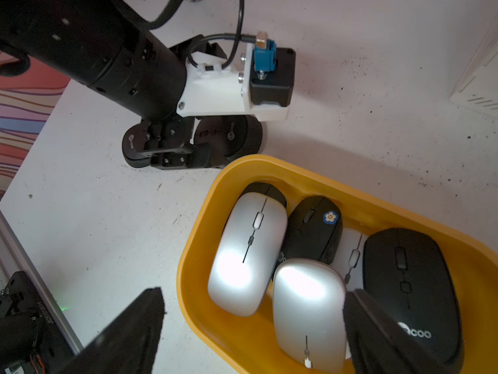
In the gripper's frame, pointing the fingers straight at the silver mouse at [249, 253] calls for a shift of 10 millimetres to the left and 61 millimetres down.
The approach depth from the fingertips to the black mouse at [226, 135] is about 201 millimetres.
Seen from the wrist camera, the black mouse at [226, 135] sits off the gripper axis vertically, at 9 millimetres up.
